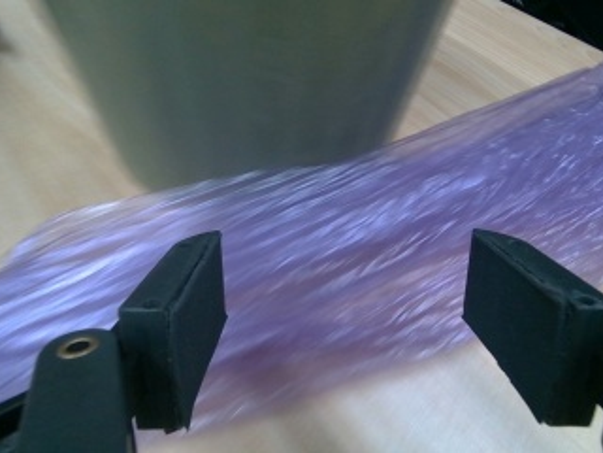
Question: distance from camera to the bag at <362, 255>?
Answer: 19.0 centimeters

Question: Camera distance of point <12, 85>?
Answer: 24.7 centimeters

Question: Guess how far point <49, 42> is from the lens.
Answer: 28.0 centimeters

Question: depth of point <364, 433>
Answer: 14.4 centimeters

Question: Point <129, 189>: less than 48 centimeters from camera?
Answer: Yes

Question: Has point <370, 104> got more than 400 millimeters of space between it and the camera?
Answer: No

